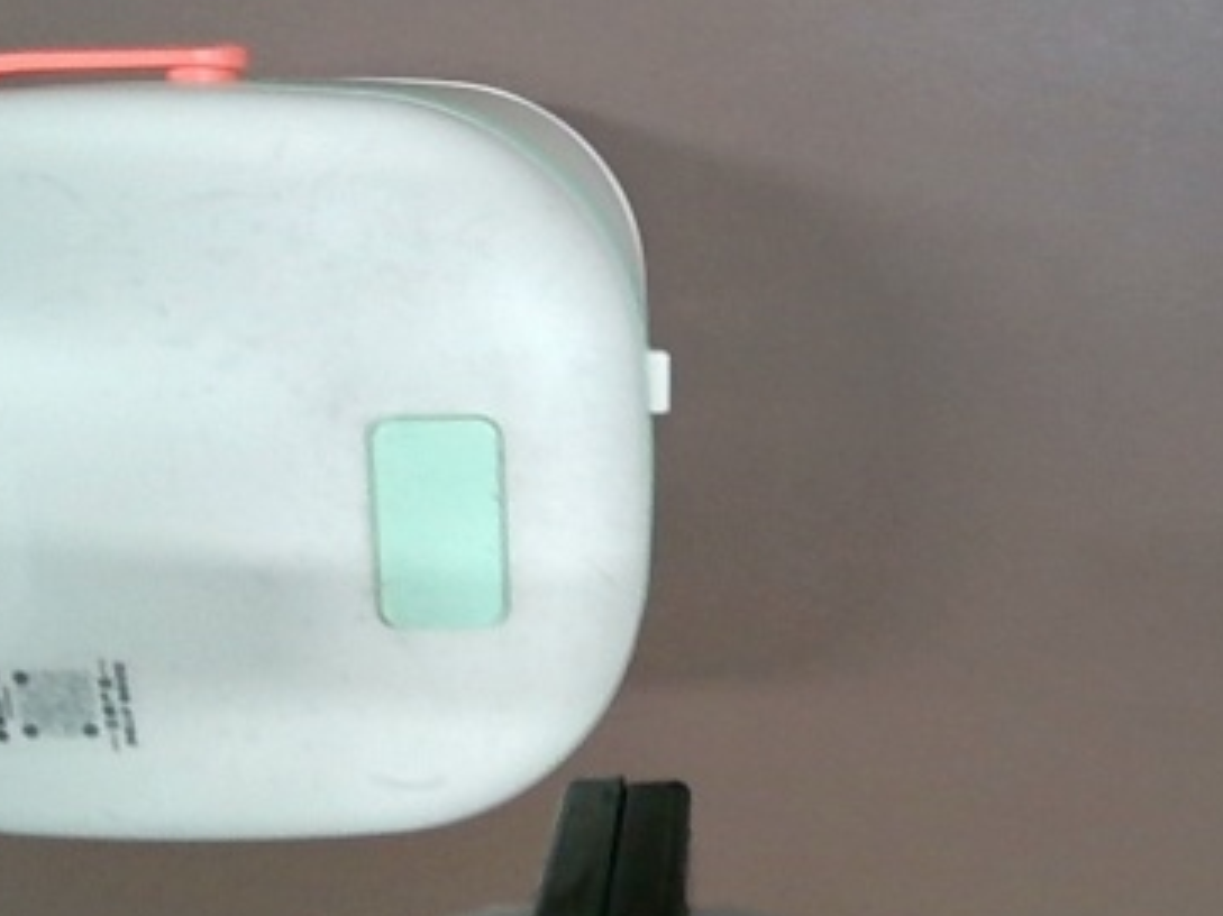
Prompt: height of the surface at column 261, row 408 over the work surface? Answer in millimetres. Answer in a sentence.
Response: It's 183 millimeters up.

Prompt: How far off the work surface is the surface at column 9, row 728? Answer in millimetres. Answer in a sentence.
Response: It's 181 millimeters up.

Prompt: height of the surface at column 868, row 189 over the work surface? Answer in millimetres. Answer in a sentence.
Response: It's 0 millimeters up.

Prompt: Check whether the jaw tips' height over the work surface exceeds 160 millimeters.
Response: Yes

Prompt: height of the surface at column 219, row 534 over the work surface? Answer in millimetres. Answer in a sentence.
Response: Its height is 183 millimeters.

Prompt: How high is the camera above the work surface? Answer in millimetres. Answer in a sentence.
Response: It's 419 millimeters up.

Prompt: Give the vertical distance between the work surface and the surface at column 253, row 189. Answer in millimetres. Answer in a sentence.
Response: It's 179 millimeters up.

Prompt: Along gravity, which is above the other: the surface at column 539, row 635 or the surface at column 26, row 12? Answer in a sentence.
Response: The surface at column 539, row 635 is higher.

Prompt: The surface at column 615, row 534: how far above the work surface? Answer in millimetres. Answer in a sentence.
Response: Its height is 172 millimeters.

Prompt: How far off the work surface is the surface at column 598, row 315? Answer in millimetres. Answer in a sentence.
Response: Its height is 170 millimeters.

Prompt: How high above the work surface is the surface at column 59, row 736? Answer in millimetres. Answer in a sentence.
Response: Its height is 181 millimeters.

